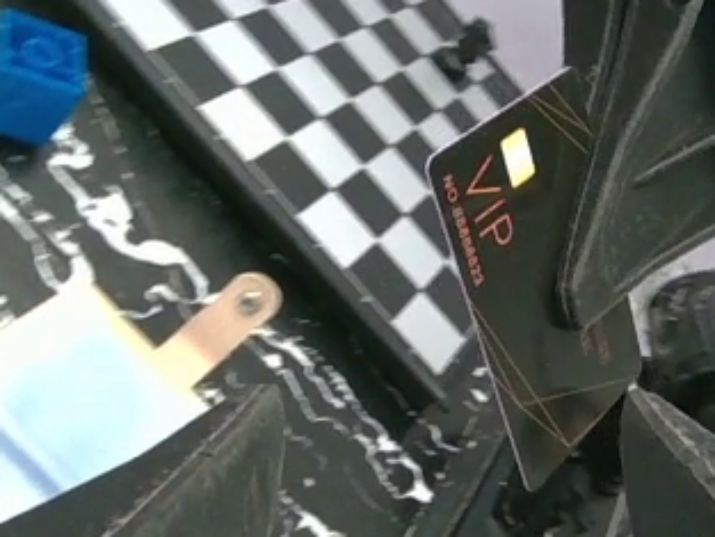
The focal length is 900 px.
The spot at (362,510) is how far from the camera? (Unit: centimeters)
40.7

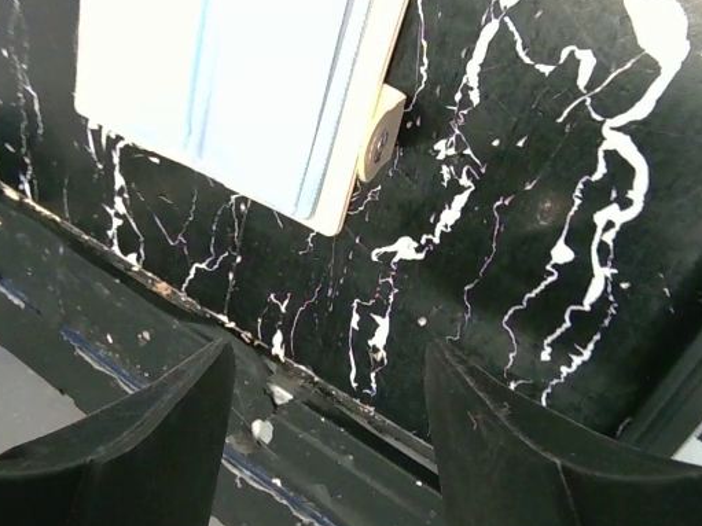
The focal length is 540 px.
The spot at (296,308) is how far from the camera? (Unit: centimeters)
24.5

